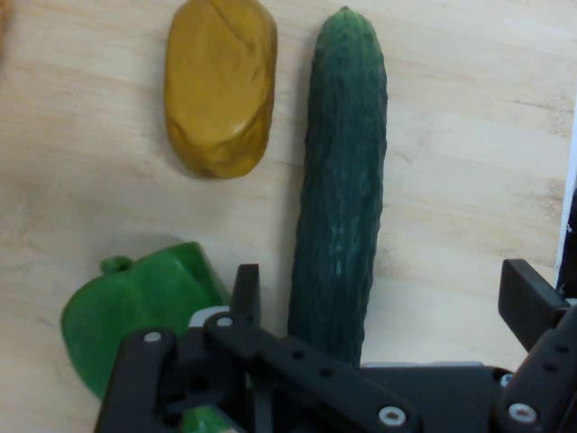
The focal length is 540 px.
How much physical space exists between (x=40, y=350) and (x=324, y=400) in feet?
0.693

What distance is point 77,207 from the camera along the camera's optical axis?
27.9 cm

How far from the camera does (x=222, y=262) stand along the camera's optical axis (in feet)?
0.916

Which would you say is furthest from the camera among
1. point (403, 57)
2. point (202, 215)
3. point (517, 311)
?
point (403, 57)

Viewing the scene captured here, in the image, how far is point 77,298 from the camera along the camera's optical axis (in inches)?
8.36

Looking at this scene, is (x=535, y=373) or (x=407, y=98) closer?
(x=535, y=373)

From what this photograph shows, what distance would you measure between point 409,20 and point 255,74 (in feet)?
0.390

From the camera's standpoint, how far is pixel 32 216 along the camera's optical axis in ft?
0.908

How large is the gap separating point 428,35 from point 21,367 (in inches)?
10.87

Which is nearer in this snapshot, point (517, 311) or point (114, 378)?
point (114, 378)

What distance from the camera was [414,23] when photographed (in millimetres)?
313

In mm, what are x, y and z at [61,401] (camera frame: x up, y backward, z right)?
(-89, -262, -108)

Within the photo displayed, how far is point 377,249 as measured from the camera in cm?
28.6

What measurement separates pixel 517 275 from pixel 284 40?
19.3 centimetres

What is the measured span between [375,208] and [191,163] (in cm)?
8.8

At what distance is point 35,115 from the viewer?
0.941 ft

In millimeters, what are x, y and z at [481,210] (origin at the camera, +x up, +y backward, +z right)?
(3, -294, 103)

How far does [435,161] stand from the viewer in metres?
0.298

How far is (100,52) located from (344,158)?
5.79 inches

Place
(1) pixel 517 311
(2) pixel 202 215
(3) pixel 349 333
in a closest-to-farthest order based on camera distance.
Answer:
(1) pixel 517 311 → (3) pixel 349 333 → (2) pixel 202 215

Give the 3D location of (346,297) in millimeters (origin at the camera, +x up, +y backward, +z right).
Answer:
(-37, -244, 26)

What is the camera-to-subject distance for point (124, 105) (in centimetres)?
29.1

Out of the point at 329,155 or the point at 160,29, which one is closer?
the point at 329,155
